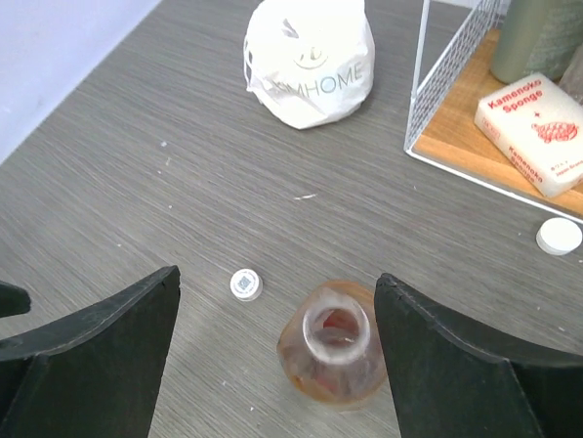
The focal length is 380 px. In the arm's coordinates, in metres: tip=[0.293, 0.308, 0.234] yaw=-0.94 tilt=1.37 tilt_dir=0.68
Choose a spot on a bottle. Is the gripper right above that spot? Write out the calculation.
Bottle: at (541, 34)
Spot straight below the gripper: (335, 367)
Offset right in the picture ~ 0.209 m
Offset up in the picture ~ 0.264 m
Picture right, in the arm's axes = (cos(yaw), sin(yaw)) = (cos(-0.94), sin(-0.94)) = (0.590, -0.808)
Picture up, in the arm's axes = (-sin(yaw), cos(yaw)) = (0.808, 0.590)
Move = offset right * picture right + offset up * picture up = 0.209 * (0.590, -0.808) + 0.264 * (0.808, 0.590) = (0.337, -0.013) m
Target = tip + move = (0.293, 0.308) + (0.337, -0.013) = (0.630, 0.295) m
Distance to move = sqrt(0.337**2 + (-0.013)**2) = 0.337 m
Lined up (within 0.02 m)? 0.337 >= 0.02, so no
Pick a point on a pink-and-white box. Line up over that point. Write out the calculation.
Pink-and-white box: at (532, 121)
Spot straight below the gripper: (335, 367)
Offset right in the picture ~ 0.196 m
Offset up in the picture ~ 0.200 m
Picture right, in the arm's axes = (cos(yaw), sin(yaw)) = (cos(-0.94), sin(-0.94)) = (0.590, -0.808)
Picture up, in the arm's axes = (-sin(yaw), cos(yaw)) = (0.808, 0.590)
Move = offset right * picture right + offset up * picture up = 0.196 * (0.590, -0.808) + 0.200 * (0.808, 0.590) = (0.277, -0.040) m
Target = tip + move = (0.293, 0.308) + (0.277, -0.040) = (0.570, 0.268) m
Distance to move = sqrt(0.277**2 + (-0.040)**2) = 0.280 m
Lined up before the move (within 0.02 m)? 0.280 >= 0.02, so no
